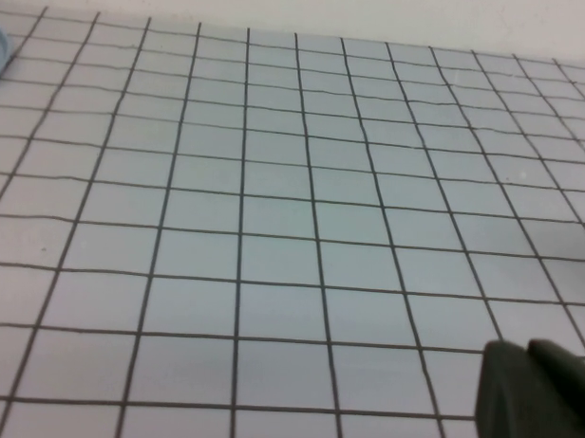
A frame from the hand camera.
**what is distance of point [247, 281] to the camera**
about 0.294 m

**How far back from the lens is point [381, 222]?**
about 0.348 m

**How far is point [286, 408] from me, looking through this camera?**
about 0.245 m

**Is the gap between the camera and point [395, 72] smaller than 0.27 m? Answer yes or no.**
no

